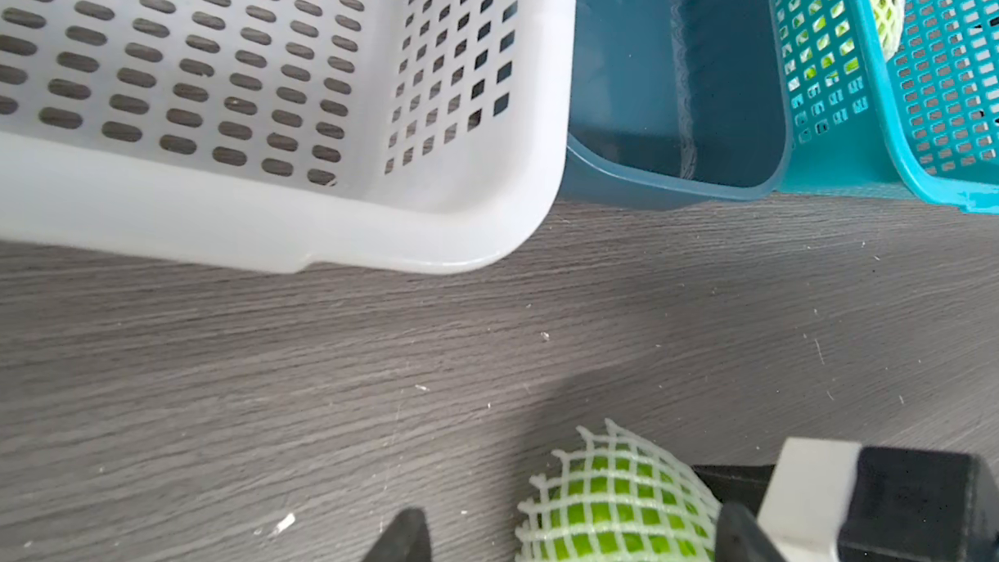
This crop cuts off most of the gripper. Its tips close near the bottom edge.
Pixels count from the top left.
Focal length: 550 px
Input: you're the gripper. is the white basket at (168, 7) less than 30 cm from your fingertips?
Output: yes
